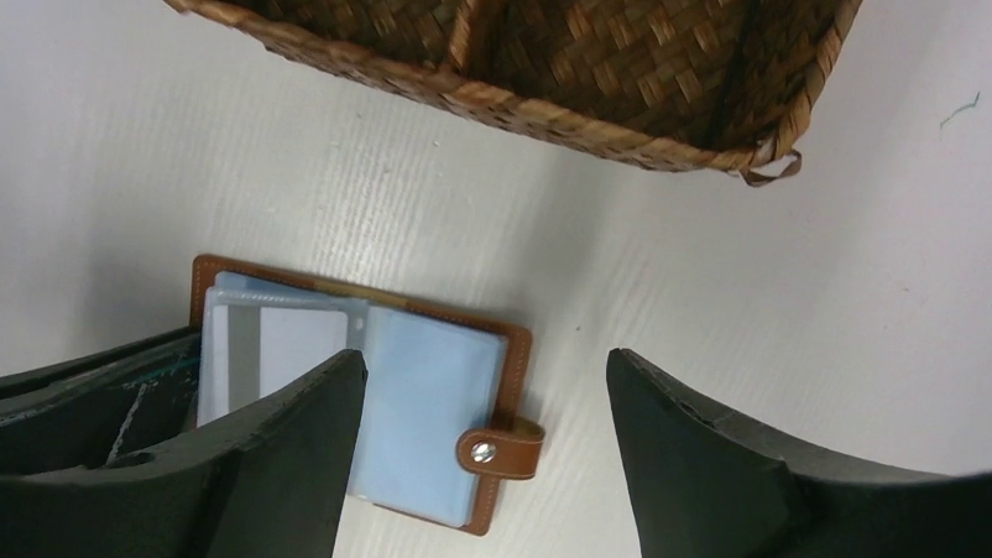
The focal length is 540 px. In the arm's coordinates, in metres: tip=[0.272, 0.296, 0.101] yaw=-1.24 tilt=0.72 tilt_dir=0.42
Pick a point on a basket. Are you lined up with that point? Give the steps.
Basket: at (672, 85)
Going straight down, the gripper lands at: (501, 302)
Error right in the image ≈ 0.069 m
Error up in the image ≈ 0.090 m
Image right, in the arm's axes = (cos(yaw), sin(yaw)) = (cos(-1.24), sin(-1.24)) = (0.325, -0.946)
Image up, in the arm's axes = (-sin(yaw), cos(yaw)) = (0.946, 0.325)
Move = error right × image right + error up × image up = 0.069 × (0.325, -0.946) + 0.090 × (0.946, 0.325) = (0.108, -0.036) m
Target = tip + move = (0.272, 0.296) + (0.108, -0.036) = (0.380, 0.260) m
Length of the move = √(0.108² + (-0.036)²) = 0.114 m
Lined up (within 0.02 m)? 0.114 ≥ 0.02, so no
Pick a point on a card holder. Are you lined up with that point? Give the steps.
Card holder: at (497, 448)
Going straight down, the gripper lands at: (501, 302)
Error right in the image ≈ 0.000 m
Error up in the image ≈ -0.058 m
Image right, in the arm's axes = (cos(yaw), sin(yaw)) = (cos(-1.24), sin(-1.24)) = (0.325, -0.946)
Image up, in the arm's axes = (-sin(yaw), cos(yaw)) = (0.946, 0.325)
Move = error right × image right + error up × image up = 0.000 × (0.325, -0.946) + (-0.058) × (0.946, 0.325) = (-0.055, -0.019) m
Target = tip + move = (0.272, 0.296) + (-0.055, -0.019) = (0.217, 0.277) m
Length of the move = √((-0.055)² + (-0.019)²) = 0.058 m
Lined up (within 0.02 m)? 0.058 ≥ 0.02, so no
